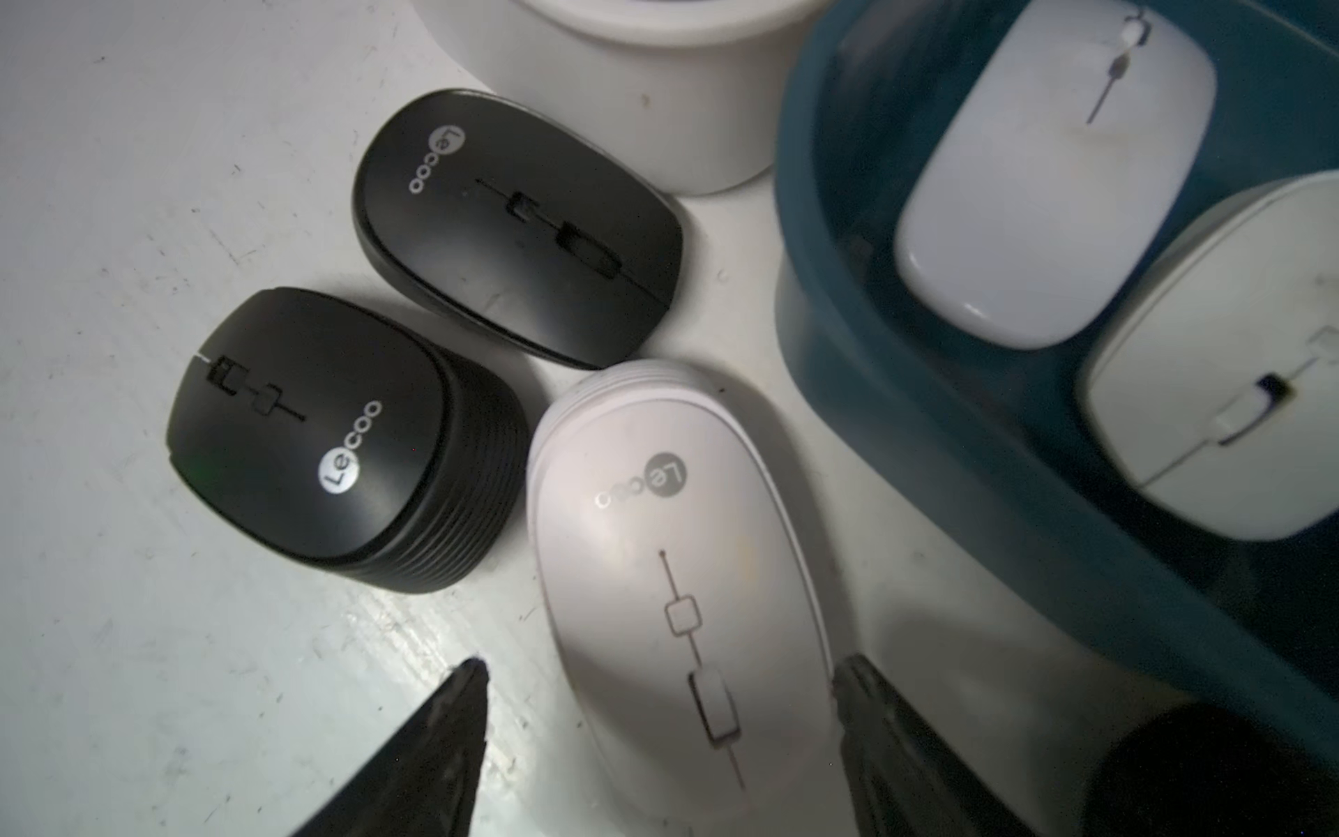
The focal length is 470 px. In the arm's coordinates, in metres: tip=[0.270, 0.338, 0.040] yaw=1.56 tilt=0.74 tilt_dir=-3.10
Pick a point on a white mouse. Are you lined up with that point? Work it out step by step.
White mouse: at (685, 620)
Going straight down, the gripper lands at: (667, 681)
Offset right in the picture ≈ 0.003 m
Offset up in the picture ≈ 0.012 m
Picture right, in the arm's axes = (cos(yaw), sin(yaw)) = (cos(1.56), sin(1.56)) = (0.011, 1.000)
Picture up, in the arm's axes = (-sin(yaw), cos(yaw)) = (-1.000, 0.011)
Move = offset right × picture right + offset up × picture up = 0.003 × (0.011, 1.000) + 0.012 × (-1.000, 0.011) = (-0.012, 0.003) m
Target = tip + move = (0.270, 0.338) + (-0.012, 0.003) = (0.258, 0.341) m
Distance to move = √((-0.012)² + 0.003²) = 0.012 m
Lined up (within 0.02 m)? 0.012 < 0.02, so yes
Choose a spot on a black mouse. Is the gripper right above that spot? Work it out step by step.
Black mouse: at (509, 228)
Going straight down, the gripper lands at: (667, 681)
Offset right in the picture ≈ -0.041 m
Offset up in the picture ≈ 0.097 m
Picture right, in the arm's axes = (cos(yaw), sin(yaw)) = (cos(1.56), sin(1.56)) = (0.011, 1.000)
Picture up, in the arm's axes = (-sin(yaw), cos(yaw)) = (-1.000, 0.011)
Move = offset right × picture right + offset up × picture up = -0.041 × (0.011, 1.000) + 0.097 × (-1.000, 0.011) = (-0.097, -0.040) m
Target = tip + move = (0.270, 0.338) + (-0.097, -0.040) = (0.173, 0.298) m
Distance to move = √((-0.097)² + (-0.040)²) = 0.105 m
Lined up (within 0.02 m)? 0.105 ≥ 0.02, so no
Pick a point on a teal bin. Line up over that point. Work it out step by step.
Teal bin: at (1188, 608)
Going straight down, the gripper lands at: (667, 681)
Offset right in the picture ≈ 0.068 m
Offset up in the picture ≈ 0.018 m
Picture right, in the arm's axes = (cos(yaw), sin(yaw)) = (cos(1.56), sin(1.56)) = (0.011, 1.000)
Picture up, in the arm's axes = (-sin(yaw), cos(yaw)) = (-1.000, 0.011)
Move = offset right × picture right + offset up × picture up = 0.068 × (0.011, 1.000) + 0.018 × (-1.000, 0.011) = (-0.017, 0.068) m
Target = tip + move = (0.270, 0.338) + (-0.017, 0.068) = (0.253, 0.406) m
Distance to move = √((-0.017)² + 0.068²) = 0.070 m
Lined up to begin with (within 0.02 m)? 0.070 ≥ 0.02, so no
